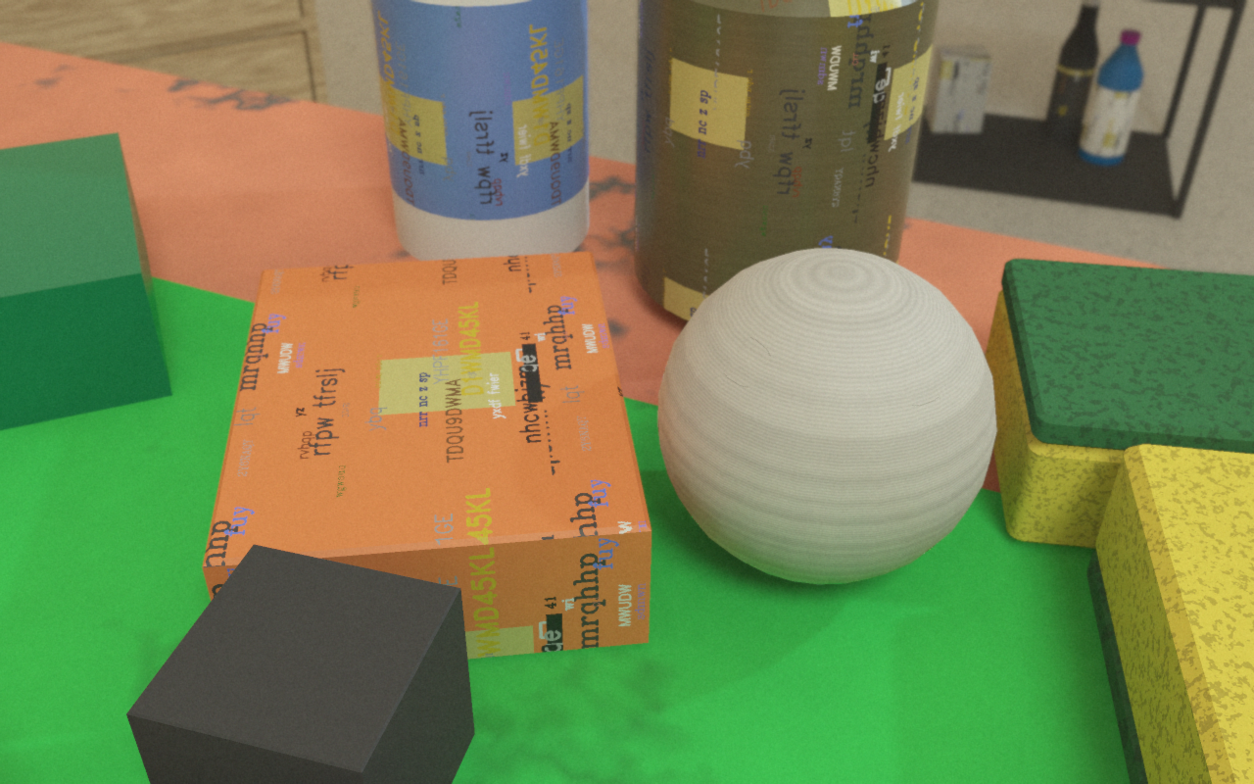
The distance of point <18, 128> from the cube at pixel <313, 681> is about 0.28 m.
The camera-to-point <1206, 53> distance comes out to 2.38 m.
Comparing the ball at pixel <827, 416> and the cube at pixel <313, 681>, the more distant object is the ball.
